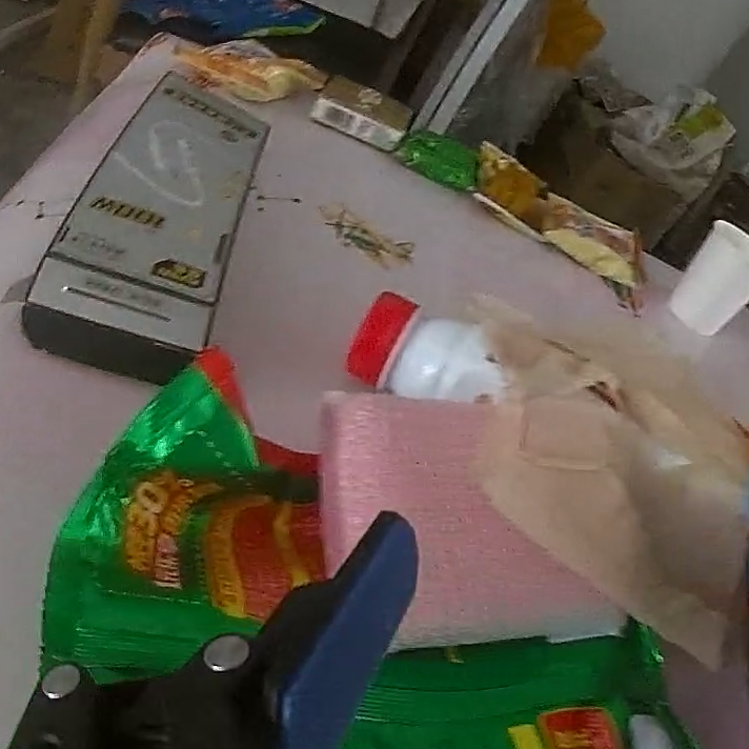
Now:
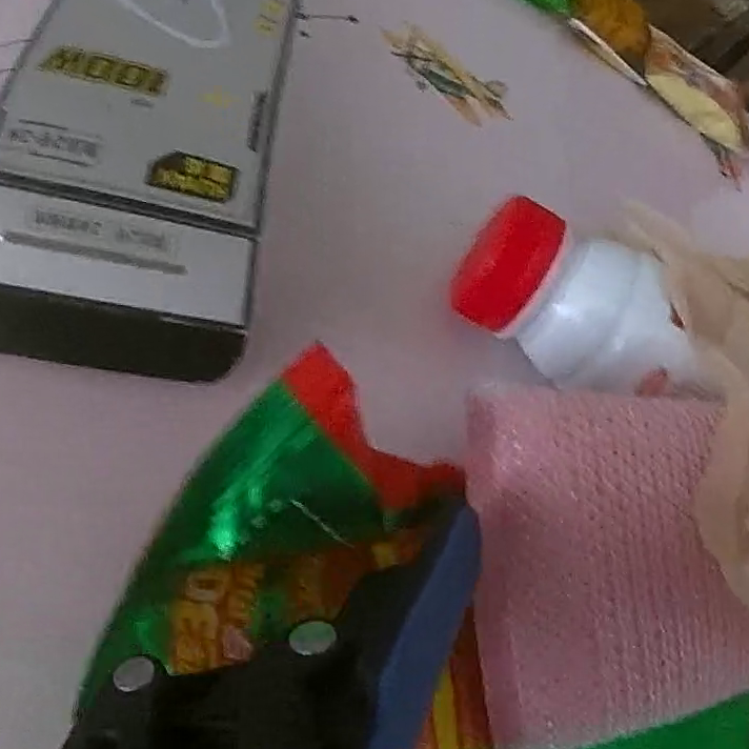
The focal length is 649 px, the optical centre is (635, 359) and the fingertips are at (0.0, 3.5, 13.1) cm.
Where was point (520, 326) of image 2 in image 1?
[386, 375]
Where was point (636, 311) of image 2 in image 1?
[462, 356]
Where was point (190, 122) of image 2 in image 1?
[179, 245]
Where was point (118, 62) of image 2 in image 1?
[136, 209]
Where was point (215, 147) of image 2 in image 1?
[193, 260]
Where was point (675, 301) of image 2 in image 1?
[490, 347]
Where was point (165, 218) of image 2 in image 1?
[161, 291]
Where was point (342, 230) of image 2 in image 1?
[277, 323]
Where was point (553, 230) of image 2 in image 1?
[407, 311]
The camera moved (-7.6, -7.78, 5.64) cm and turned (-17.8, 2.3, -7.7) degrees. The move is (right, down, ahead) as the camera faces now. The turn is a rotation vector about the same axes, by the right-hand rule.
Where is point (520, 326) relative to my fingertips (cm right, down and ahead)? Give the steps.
In image 1: (386, 375)
Lens distortion: small
Without the rotation = (386, 375) rotated by (17.8, -2.3, 7.7) degrees = (356, 129)
Shift in y = 129 - 326 = -197 px
Pixels from centre = 129 - 359 = -230 px
Depth = (focal length * move down - pixels from centre * move ahead) / shift = (649 * (-7.78) - (-230) * 5.64) / (-197) = (-5049.22 - (-1297.2)) / (-197) = -3752.02 / (-197) = 19.0 cm
Right of the camera = (x - centre x) * depth / focal length = (520 - 635) * 19.0 / 649 = -3.4 cm
Down from the camera = (y - centre y) * depth / focal length = (326 - 359) * 19.0 / 649 = -1.0 cm
Offset = (right, down, depth) - fingertips = (-3.4, -1.0, 19.0) - (0.0, 3.5, 13.1) = (-3.4, -4.5, 5.9) cm
Between the fingers? no
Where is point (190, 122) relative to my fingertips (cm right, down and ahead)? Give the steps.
In image 1: (179, 245)
Lens distortion: too large to triangulate
Depth ~ 12.8 cm
Right of the camera ~ -11.3 cm
Down from the camera ~ -6.0 cm
Offset = (right, down, depth) - fingertips = (-11.3, -6.0, 12.8) - (0.0, 3.5, 13.1) = (-11.3, -9.5, -0.3) cm
Between the fingers? no
